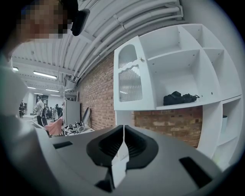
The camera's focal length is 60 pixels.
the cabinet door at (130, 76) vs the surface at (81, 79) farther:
the surface at (81, 79)
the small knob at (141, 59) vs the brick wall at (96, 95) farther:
the brick wall
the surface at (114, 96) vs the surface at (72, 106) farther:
the surface at (72, 106)
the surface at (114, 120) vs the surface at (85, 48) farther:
the surface at (85, 48)
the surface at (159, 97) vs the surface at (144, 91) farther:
the surface at (159, 97)
